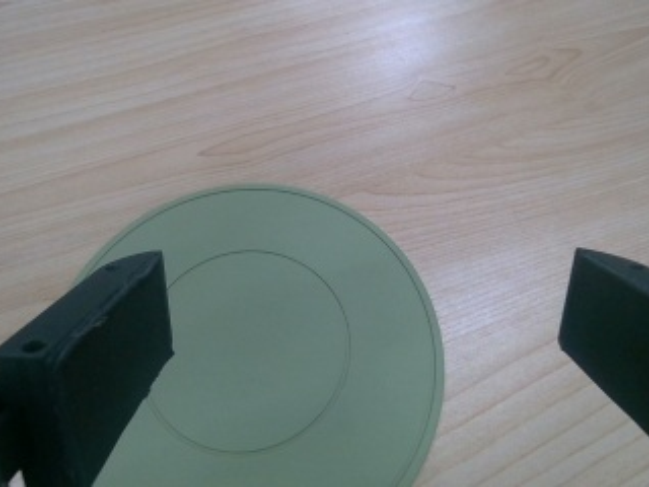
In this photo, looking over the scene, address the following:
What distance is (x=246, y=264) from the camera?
19.7 cm

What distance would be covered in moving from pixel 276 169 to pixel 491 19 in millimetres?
197

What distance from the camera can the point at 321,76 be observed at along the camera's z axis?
0.875 ft

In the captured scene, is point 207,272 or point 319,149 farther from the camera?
point 319,149

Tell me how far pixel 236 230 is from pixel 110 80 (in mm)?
134

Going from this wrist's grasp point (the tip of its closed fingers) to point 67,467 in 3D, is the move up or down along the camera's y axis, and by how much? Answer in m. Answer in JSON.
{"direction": "down", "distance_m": 0.023}

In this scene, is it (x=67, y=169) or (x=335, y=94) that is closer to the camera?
(x=67, y=169)

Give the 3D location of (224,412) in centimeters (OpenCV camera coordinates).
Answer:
(-3.8, 6.3, 16.4)

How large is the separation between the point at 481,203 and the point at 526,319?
0.062 metres

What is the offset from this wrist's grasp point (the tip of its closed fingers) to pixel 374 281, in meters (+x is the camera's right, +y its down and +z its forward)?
(0.014, 0.009, 0.081)

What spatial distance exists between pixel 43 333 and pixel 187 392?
11.5 cm

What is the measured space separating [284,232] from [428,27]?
7.45 inches

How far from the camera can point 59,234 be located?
0.671 ft

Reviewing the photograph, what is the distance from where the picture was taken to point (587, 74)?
0.919ft

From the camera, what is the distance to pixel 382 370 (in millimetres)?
175

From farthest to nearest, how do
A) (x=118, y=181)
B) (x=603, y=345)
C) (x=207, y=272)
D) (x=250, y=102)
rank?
(x=250, y=102) → (x=118, y=181) → (x=207, y=272) → (x=603, y=345)

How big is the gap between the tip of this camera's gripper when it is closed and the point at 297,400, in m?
0.077

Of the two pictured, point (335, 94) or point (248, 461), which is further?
point (335, 94)

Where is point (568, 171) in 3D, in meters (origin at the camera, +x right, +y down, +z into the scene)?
(0.132, -0.039, 0.239)

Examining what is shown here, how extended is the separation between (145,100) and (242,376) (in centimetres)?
17.0

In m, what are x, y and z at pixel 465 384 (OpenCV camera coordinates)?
(0.057, 0.057, 0.179)

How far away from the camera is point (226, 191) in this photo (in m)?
0.215

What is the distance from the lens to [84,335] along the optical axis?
0.064 meters

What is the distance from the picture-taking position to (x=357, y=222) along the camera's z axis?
0.209 meters

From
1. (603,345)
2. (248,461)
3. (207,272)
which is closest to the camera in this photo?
(603,345)

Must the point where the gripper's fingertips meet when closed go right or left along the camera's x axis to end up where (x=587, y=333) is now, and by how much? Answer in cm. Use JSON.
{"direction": "right", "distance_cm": 4.5}

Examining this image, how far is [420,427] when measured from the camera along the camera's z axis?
6.48 inches
